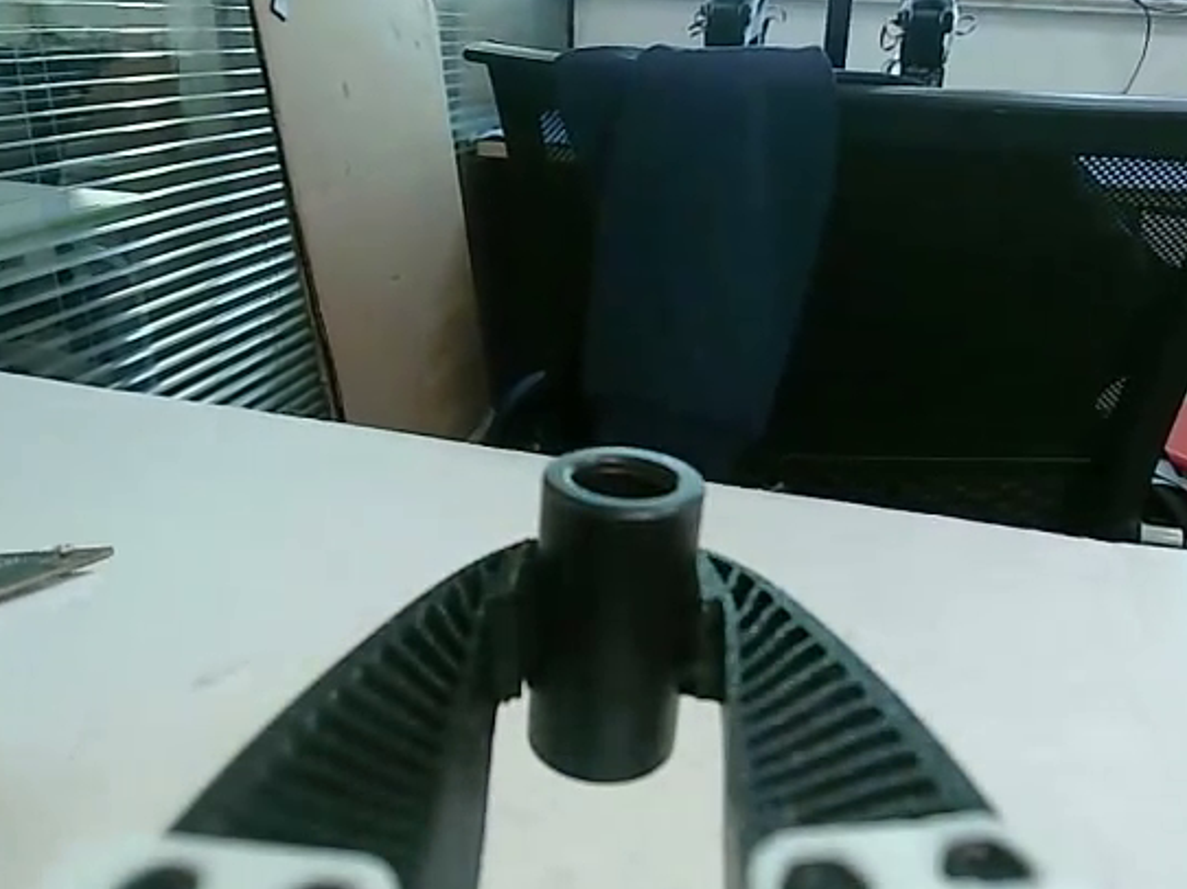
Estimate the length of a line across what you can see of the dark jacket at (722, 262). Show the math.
Actual size ≈ 15.2 cm
Opposite edges: (594, 262), (813, 262)
Apparent size = 813 - 594 = 219 px
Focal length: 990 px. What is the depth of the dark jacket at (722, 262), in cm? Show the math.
Distance = focal length · actual size / apparent size = 990 · 15.2 / 219 = 68.7 cm
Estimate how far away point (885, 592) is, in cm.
38.5
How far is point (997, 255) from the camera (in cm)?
69.1
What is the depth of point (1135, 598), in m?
0.386
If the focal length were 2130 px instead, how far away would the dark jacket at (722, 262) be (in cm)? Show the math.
Distance = focal length · actual size / apparent size = 2130 · 15.2 / 219 = 147.8 cm
